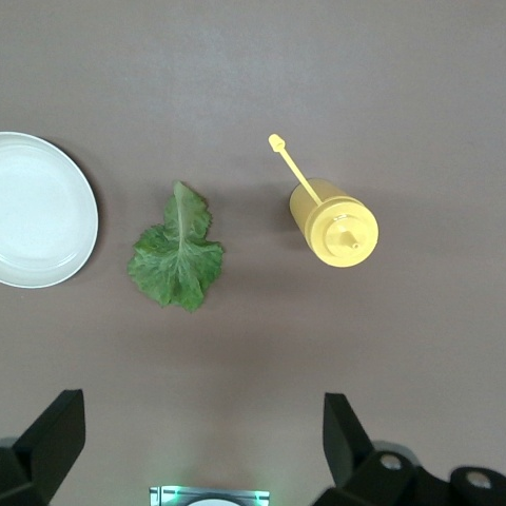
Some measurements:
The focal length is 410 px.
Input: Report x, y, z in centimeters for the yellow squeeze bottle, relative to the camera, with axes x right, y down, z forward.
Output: (9.1, -2.4, 35.7)
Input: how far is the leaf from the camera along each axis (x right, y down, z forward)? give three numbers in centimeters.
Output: (-7.8, 1.2, 53.1)
